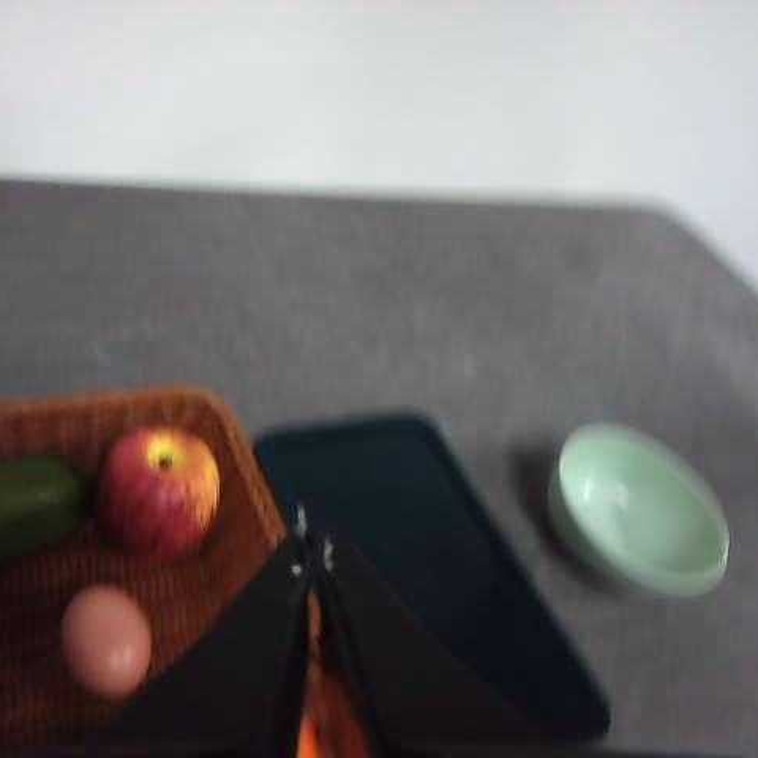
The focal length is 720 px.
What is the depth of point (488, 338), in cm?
73.2
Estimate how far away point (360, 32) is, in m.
0.702
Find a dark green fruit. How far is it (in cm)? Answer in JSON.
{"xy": [18, 506], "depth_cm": 38.8}
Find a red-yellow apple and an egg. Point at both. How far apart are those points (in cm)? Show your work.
Red-yellow apple: at (158, 496), depth ≈ 39.8 cm
Egg: at (105, 627), depth ≈ 36.8 cm
Offset across the image ≈ 6.5 cm
Depth offset = 39.8 - 36.8 = 3.0 cm
Straight-line distance = sqrt(offset across the image^2 + depth offset^2) = sqrt(6.5^2 + 3.0^2) = 7.2 cm
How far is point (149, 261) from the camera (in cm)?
65.8
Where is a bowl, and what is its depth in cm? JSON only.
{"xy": [632, 509], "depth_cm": 60.6}
